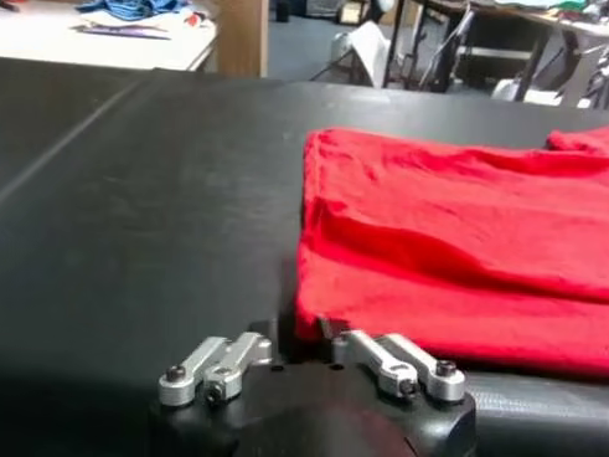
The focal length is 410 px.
Please verify whether the lens is less than 0.1 m from the surface at (67, 302).

no

What's the camera depth reading for the surface at (592, 399)? Roughly is fine.

around 0.22 m

The surface at (592, 399) and the surface at (48, 247): distance? Roughly is fine.

around 0.35 m

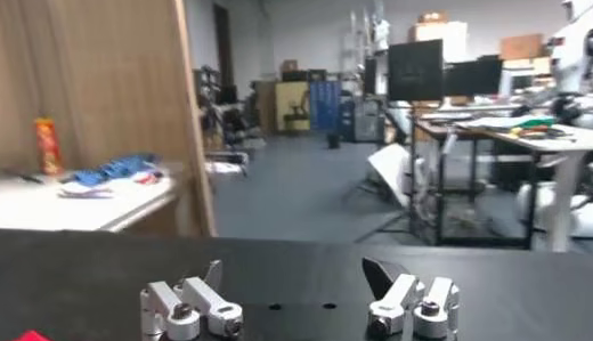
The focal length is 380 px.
Please verify whether the lens is less than 0.8 m from the surface at (21, 185).

no

What's the camera depth reading for the surface at (323, 153)? Roughly is fine.

around 5.75 m

The surface at (569, 212) and the surface at (46, 22): distance? Roughly is fine.

around 2.24 m

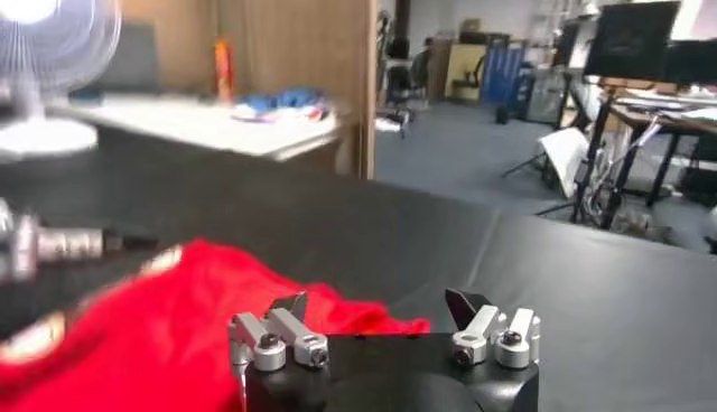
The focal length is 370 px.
Please verify whether the lens is less than 0.6 m from the surface at (297, 37).

no

What's the camera depth reading for the surface at (214, 21)? Roughly is fine.

around 1.59 m

The surface at (214, 21) and the surface at (505, 194): distance? Roughly is fine.

around 2.32 m

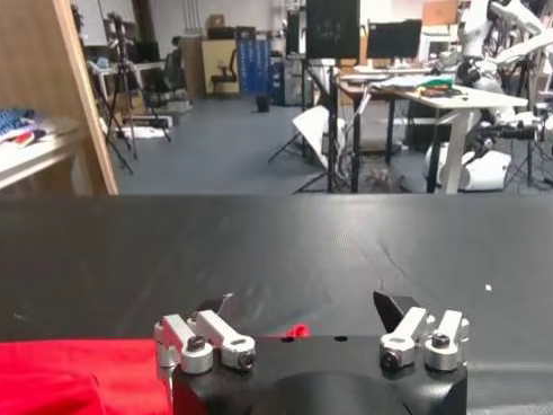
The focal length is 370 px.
Please verify whether the lens is less than 0.2 m from the surface at (516, 365).

no

What's the camera depth reading for the surface at (25, 146)? Roughly is fine.

around 1.00 m

The surface at (516, 365) and the surface at (424, 140): distance? Roughly is fine.

around 3.80 m

